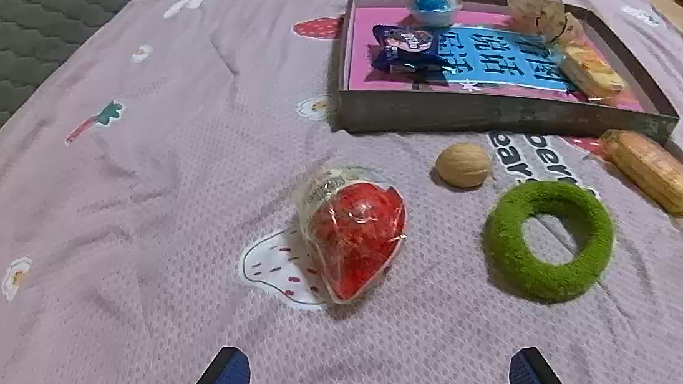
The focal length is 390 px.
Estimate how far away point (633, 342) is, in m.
0.171
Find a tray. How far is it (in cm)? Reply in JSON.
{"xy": [502, 115], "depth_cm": 27.1}
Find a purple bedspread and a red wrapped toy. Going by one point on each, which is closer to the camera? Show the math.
Purple bedspread: pixel (140, 208), depth ≈ 22.4 cm
Red wrapped toy: pixel (355, 230), depth ≈ 17.3 cm
Compare the depths: 17.3 < 22.4
Closer: red wrapped toy
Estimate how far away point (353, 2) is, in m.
0.367
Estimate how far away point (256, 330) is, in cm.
18.0
